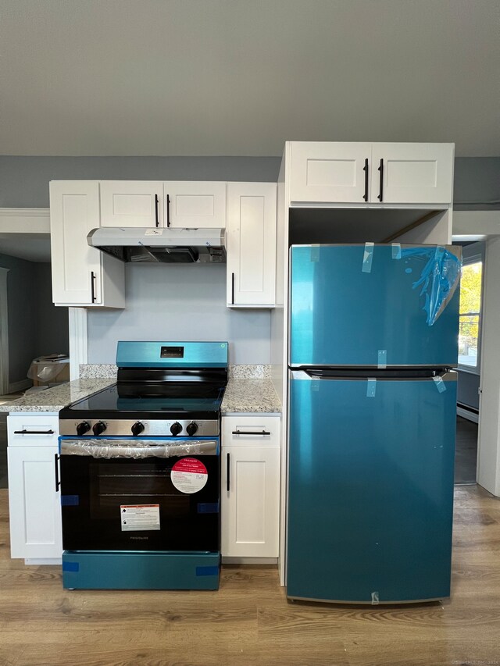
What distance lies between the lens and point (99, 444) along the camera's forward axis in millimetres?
1631

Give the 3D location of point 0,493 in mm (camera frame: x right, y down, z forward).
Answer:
(-2065, 1325, 2590)

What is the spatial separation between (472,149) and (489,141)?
0.12 m

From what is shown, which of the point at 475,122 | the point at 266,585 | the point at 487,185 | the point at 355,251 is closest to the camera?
the point at 355,251

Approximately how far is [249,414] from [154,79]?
6.23 feet

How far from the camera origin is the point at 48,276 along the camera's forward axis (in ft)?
22.1

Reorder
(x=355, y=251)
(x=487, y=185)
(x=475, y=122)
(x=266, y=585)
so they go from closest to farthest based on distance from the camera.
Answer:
(x=355, y=251), (x=266, y=585), (x=475, y=122), (x=487, y=185)

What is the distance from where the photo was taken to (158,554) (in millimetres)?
1664

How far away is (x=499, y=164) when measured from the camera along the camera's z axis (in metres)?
2.52

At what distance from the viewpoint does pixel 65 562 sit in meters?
1.66

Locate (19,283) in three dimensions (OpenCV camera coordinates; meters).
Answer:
(-4.55, -0.97, 6.19)

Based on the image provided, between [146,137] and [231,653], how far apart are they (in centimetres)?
298

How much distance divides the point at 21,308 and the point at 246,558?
6573 millimetres

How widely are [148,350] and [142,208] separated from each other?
986 mm

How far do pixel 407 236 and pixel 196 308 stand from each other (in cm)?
156

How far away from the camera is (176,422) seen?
163cm

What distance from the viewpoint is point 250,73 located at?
1653 mm

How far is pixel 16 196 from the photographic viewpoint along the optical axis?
2.43m

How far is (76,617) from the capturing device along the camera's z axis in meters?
1.55

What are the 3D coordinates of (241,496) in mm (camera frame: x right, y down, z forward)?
(-46, 922, 1760)

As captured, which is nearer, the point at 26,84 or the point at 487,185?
the point at 26,84

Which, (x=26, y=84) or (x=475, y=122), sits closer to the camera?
(x=26, y=84)

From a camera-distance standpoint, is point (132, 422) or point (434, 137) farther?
point (434, 137)
